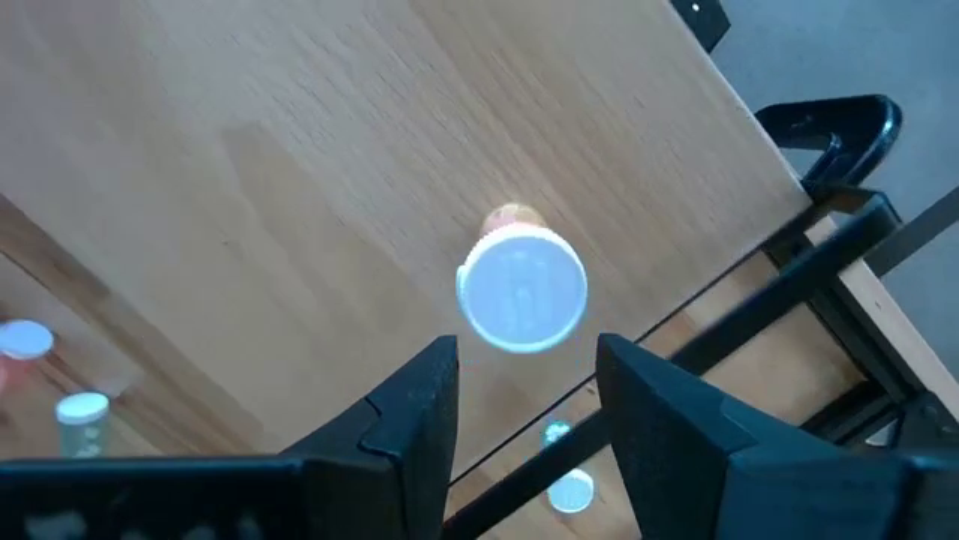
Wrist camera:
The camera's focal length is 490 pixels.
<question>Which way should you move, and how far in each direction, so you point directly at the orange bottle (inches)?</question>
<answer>0.2 left, 0.7 up</answer>
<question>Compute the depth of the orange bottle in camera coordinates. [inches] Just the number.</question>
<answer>3.9</answer>
